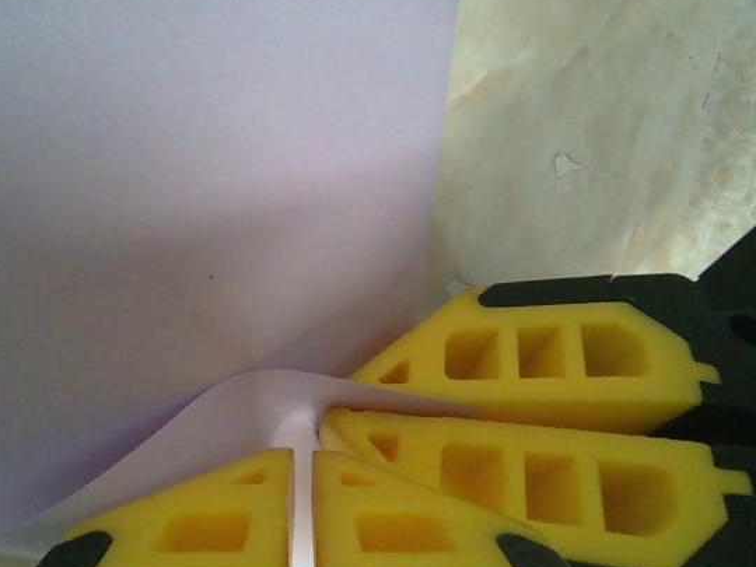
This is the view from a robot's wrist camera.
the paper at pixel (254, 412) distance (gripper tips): 14 millimetres.
